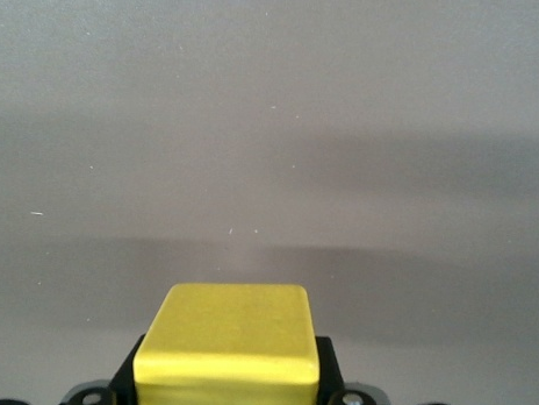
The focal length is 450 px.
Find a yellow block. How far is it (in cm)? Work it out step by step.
Location: (227, 359)
Endpoints: (135, 379), (317, 379)
Span in pixels = 317 - 135 = 182 px
Physical span ~ 5.0 cm
Distance from the camera = focal length * physical span / span in pixels = 450 * 5.0 / 182 = 12.4 cm
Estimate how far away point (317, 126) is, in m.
0.229
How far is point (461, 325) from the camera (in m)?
0.258
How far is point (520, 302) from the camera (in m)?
0.252
